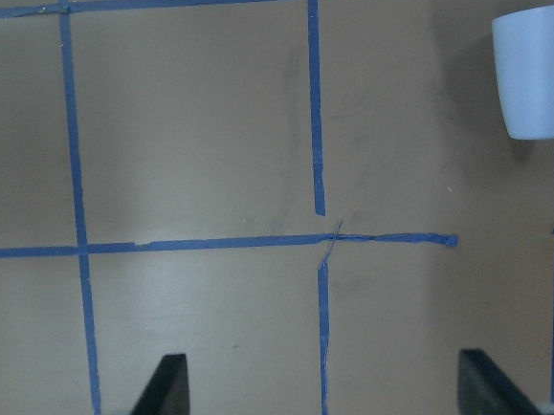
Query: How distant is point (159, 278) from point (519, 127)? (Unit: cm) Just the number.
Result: 36.9
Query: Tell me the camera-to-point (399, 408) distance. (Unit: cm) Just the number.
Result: 46.0
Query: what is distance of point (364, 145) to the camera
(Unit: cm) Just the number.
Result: 43.4
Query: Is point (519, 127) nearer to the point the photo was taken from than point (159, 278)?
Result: yep
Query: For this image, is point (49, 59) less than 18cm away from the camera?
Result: nope
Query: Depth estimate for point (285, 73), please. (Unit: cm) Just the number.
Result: 43.0
